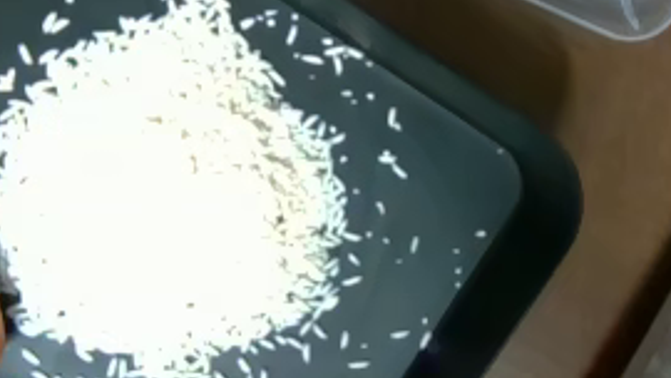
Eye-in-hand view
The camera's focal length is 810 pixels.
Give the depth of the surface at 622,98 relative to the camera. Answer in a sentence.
I'd estimate 26.2 centimetres.
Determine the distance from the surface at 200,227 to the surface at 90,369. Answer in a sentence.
The distance is about 5.9 centimetres.
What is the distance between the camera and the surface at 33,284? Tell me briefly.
About 27.5 centimetres.
